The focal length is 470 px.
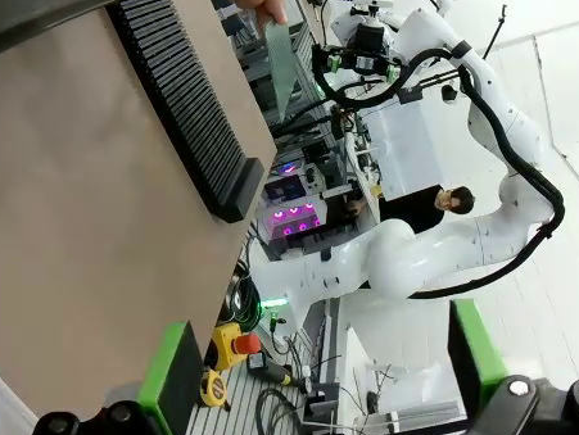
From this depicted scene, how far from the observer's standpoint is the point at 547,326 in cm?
294.8

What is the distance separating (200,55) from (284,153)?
1983 millimetres

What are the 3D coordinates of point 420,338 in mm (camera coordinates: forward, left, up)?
(3431, -1003, -944)

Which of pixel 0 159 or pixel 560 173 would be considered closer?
pixel 0 159

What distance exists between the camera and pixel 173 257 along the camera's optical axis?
0.61 metres

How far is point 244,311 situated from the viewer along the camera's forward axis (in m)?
0.99

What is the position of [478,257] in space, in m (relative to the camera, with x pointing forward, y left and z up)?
(0.916, -0.392, -0.087)

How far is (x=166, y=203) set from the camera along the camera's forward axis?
0.62 meters

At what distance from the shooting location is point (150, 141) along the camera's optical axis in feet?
2.02

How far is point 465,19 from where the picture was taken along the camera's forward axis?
147.55 inches

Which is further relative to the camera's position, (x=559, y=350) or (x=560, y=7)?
(x=560, y=7)

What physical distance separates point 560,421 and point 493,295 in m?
3.68

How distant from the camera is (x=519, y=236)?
2.903ft

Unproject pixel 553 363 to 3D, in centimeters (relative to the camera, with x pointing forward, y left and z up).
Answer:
(271.4, -178.2, -102.6)

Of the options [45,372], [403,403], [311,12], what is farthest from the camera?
[311,12]

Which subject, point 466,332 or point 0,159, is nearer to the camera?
point 466,332

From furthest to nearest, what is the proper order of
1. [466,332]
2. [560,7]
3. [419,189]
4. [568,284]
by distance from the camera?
[560,7] > [568,284] > [419,189] > [466,332]

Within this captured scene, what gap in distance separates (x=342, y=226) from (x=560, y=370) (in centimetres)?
184.1

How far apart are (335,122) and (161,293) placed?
220.3cm

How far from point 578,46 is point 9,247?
479.9cm

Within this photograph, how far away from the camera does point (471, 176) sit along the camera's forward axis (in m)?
4.56

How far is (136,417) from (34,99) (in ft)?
1.38

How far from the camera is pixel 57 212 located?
0.43 metres
